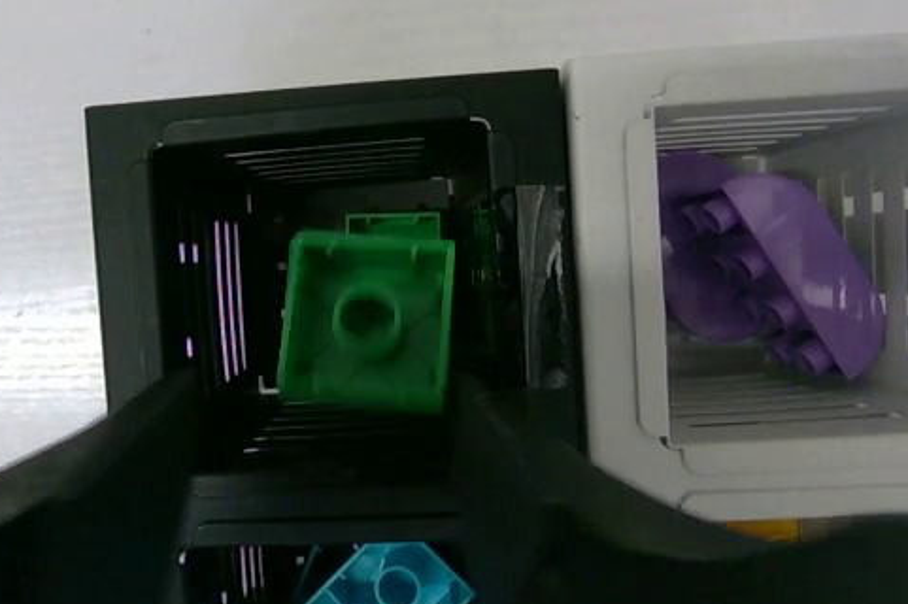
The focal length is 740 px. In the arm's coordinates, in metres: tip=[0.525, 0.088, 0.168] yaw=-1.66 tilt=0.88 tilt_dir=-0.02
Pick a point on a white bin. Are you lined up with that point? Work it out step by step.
White bin: pixel (725, 436)
Spot straight below the gripper: (370, 344)
Error right in the image ≈ 0.088 m
Error up in the image ≈ -0.012 m
Image right, in the arm's axes = (cos(yaw), sin(yaw)) = (cos(-1.66), sin(-1.66)) = (-0.089, -0.996)
Image up, in the arm's axes = (-sin(yaw), cos(yaw)) = (0.996, -0.089)
Move = error right × image right + error up × image up = 0.088 × (-0.089, -0.996) + (-0.012) × (0.996, -0.089) = (-0.020, -0.087) m
Goal = tip + move = (0.525, 0.088) + (-0.020, -0.087) = (0.505, 0.001) m
Distance to move = √((-0.020)² + (-0.087)²) = 0.089 m
Lined up (within 0.02 m)? 0.089 ≥ 0.02, so no
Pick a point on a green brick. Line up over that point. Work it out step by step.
Green brick: pixel (369, 219)
Spot straight below the gripper: (370, 344)
Error right in the image ≈ 0.003 m
Error up in the image ≈ 0.044 m
Image right, in the arm's axes = (cos(yaw), sin(yaw)) = (cos(-1.66), sin(-1.66)) = (-0.089, -0.996)
Image up, in the arm's axes = (-sin(yaw), cos(yaw)) = (0.996, -0.089)
Move = error right × image right + error up × image up = 0.003 × (-0.089, -0.996) + 0.044 × (0.996, -0.089) = (0.044, -0.007) m
Goal = tip + move = (0.525, 0.088) + (0.044, -0.007) = (0.569, 0.081) m
Distance to move = √(0.044² + (-0.007)²) = 0.045 m
Already lined up (within 0.02 m)? 0.045 ≥ 0.02, so no
